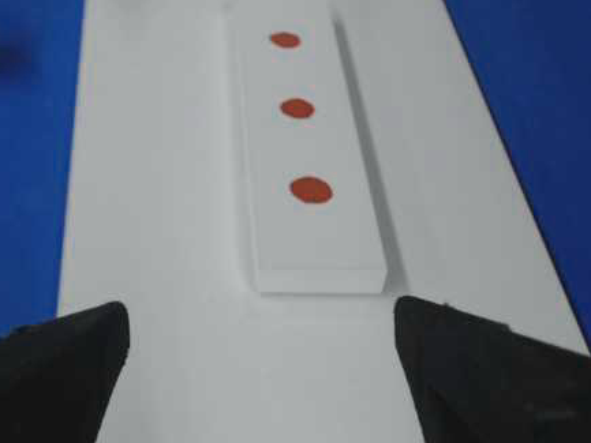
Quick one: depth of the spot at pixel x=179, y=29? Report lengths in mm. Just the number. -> 504
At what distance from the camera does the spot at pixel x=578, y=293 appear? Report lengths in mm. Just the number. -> 394
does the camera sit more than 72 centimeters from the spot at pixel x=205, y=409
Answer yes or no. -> No
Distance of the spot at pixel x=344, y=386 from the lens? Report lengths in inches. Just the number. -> 13.4
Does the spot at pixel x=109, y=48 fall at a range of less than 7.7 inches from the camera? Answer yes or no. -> No
